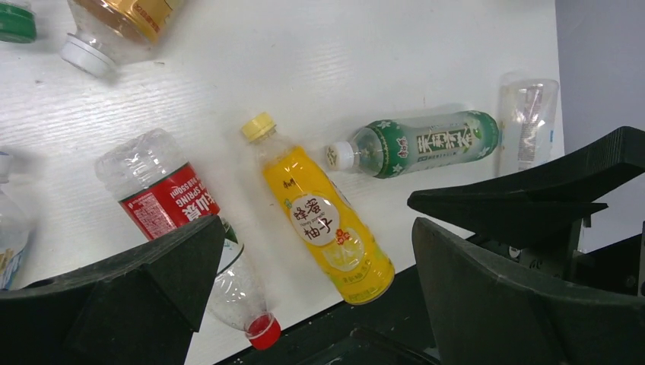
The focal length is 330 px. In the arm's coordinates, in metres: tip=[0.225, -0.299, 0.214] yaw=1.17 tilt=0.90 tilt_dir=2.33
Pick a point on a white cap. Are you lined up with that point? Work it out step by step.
White cap: at (79, 53)
Where the gripper would land if it went straight down: (233, 186)
Gap right in the picture ≈ -0.114 m
Gap up in the picture ≈ 0.104 m
Picture right, in the arm's axes = (cos(yaw), sin(yaw)) = (cos(1.17), sin(1.17)) = (0.390, 0.921)
Picture up, in the arm's axes = (-sin(yaw), cos(yaw)) = (-0.921, 0.390)
Move = gap right × picture right + gap up × picture up = -0.114 × (0.390, 0.921) + 0.104 × (-0.921, 0.390) = (-0.140, -0.064) m
Target = tip + move = (0.225, -0.299) + (-0.140, -0.064) = (0.085, -0.363) m
Length of the move = √((-0.140)² + (-0.064)²) = 0.154 m
Lined up (within 0.02 m)? 0.154 ≥ 0.02, so no
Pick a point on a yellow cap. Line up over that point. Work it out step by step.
Yellow cap: at (261, 125)
Where the gripper would land if it went straight down: (233, 186)
Gap right in the picture ≈ 0.020 m
Gap up in the picture ≈ 0.058 m
Picture right, in the arm's axes = (cos(yaw), sin(yaw)) = (cos(1.17), sin(1.17)) = (0.390, 0.921)
Picture up, in the arm's axes = (-sin(yaw), cos(yaw)) = (-0.921, 0.390)
Move = gap right × picture right + gap up × picture up = 0.020 × (0.390, 0.921) + 0.058 × (-0.921, 0.390) = (-0.046, 0.041) m
Target = tip + move = (0.225, -0.299) + (-0.046, 0.041) = (0.179, -0.258) m
Length of the move = √((-0.046)² + 0.041²) = 0.062 m
Lined up already (within 0.02 m)? 0.062 ≥ 0.02, so no
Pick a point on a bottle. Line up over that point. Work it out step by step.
Bottle: at (352, 260)
Where the gripper would land if it went straight down: (233, 186)
Gap right in the picture ≈ 0.101 m
Gap up in the picture ≈ -0.072 m
Picture right, in the arm's axes = (cos(yaw), sin(yaw)) = (cos(1.17), sin(1.17)) = (0.390, 0.921)
Picture up, in the arm's axes = (-sin(yaw), cos(yaw)) = (-0.921, 0.390)
Move = gap right × picture right + gap up × picture up = 0.101 × (0.390, 0.921) + (-0.072) × (-0.921, 0.390) = (0.106, 0.065) m
Target = tip + move = (0.225, -0.299) + (0.106, 0.065) = (0.331, -0.234) m
Length of the move = √(0.106² + 0.065²) = 0.124 m
Lined up already (within 0.02 m)? 0.124 ≥ 0.02, so no
